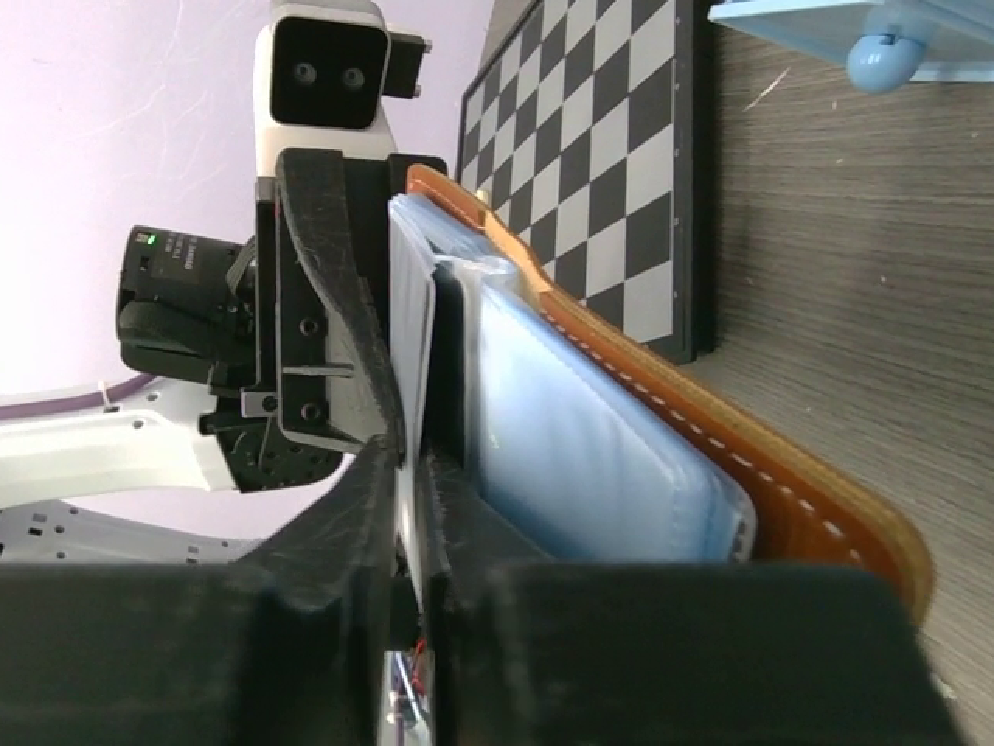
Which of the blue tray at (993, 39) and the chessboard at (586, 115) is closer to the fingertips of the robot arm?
the blue tray
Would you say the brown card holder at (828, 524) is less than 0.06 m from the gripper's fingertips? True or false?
false
